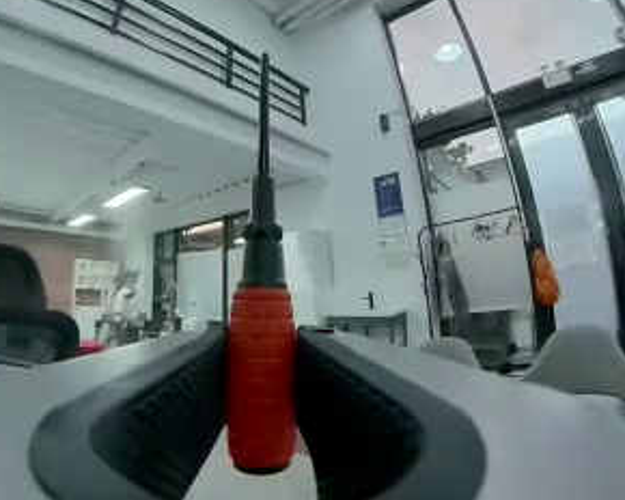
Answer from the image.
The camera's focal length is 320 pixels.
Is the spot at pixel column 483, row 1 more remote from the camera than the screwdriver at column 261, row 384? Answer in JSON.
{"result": true}
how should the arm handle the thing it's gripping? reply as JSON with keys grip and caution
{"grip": "keep the jaws closed firmly around the thick handle", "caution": "keep the thin shaft and tip away from people and surfaces while moving"}
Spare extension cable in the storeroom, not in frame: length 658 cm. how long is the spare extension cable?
658 cm
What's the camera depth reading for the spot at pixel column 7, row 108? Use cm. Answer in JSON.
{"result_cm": 193}
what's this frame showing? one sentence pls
A gripper holds a tool with a red handle upright in a bright, white-walled room with a railed upper level, large windows and some chairs.
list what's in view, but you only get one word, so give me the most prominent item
Screwdriver
